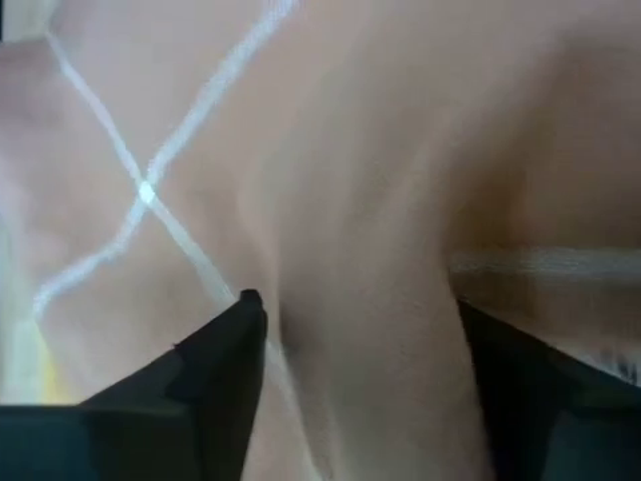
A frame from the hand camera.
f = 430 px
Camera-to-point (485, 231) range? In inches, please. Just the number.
3.9

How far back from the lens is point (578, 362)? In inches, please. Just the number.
2.7

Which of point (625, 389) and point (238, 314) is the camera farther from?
point (238, 314)

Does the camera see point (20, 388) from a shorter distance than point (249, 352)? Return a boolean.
false

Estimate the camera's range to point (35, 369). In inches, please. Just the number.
9.8

